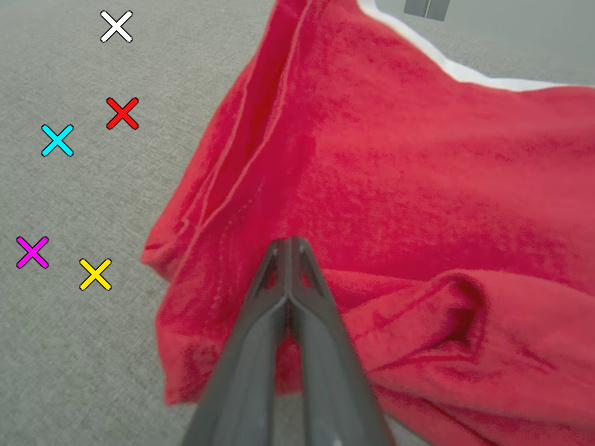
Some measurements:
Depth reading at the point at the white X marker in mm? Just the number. 279
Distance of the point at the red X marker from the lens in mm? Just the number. 198
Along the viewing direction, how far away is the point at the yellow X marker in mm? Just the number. 137
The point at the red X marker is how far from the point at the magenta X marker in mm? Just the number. 100
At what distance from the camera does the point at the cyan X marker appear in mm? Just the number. 186
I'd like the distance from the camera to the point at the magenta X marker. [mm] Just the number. 144
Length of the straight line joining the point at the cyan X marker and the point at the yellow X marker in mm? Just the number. 104
